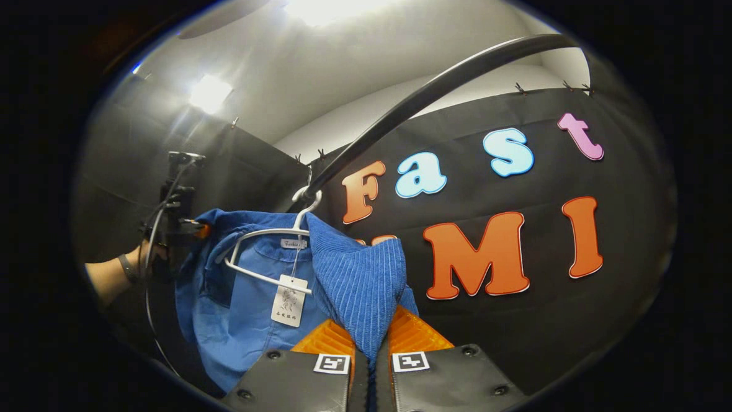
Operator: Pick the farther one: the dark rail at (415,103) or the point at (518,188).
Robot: The point at (518,188).
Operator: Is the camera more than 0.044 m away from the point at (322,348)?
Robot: Yes.
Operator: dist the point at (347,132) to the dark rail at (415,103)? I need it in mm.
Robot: 1763 mm.
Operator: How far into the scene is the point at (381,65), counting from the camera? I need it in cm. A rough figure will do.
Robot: 155 cm.
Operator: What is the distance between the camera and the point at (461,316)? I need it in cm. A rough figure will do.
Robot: 49 cm.
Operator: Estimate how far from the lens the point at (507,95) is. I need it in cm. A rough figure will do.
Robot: 62 cm.
